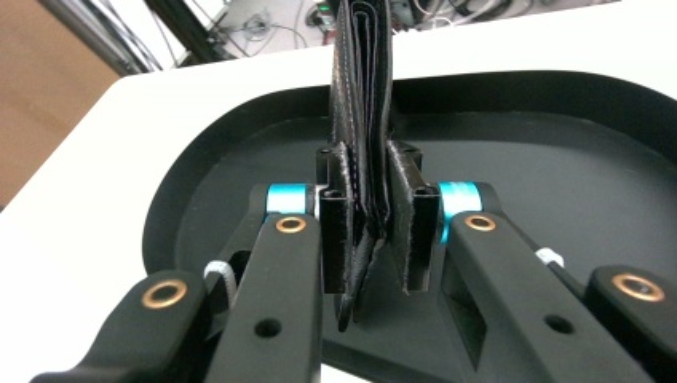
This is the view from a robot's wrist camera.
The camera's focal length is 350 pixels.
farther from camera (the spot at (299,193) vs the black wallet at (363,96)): the black wallet at (363,96)
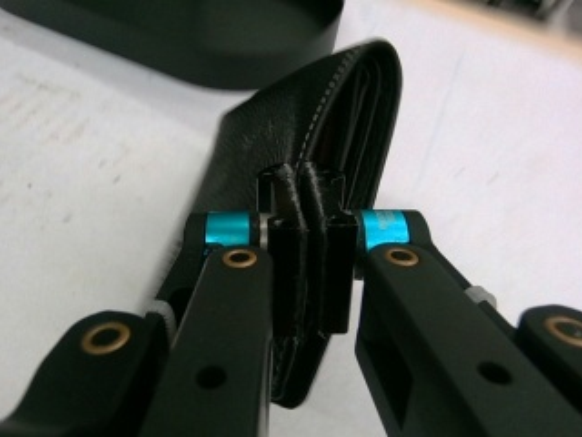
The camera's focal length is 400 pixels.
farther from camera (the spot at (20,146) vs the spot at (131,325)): the spot at (20,146)
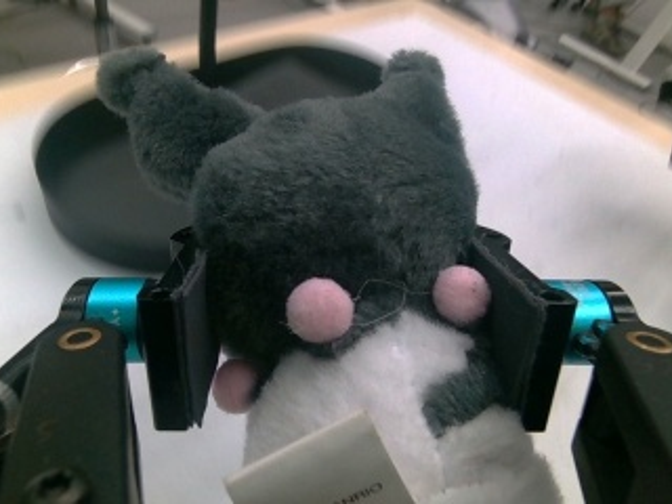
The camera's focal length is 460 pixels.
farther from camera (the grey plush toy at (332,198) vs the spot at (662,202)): the spot at (662,202)
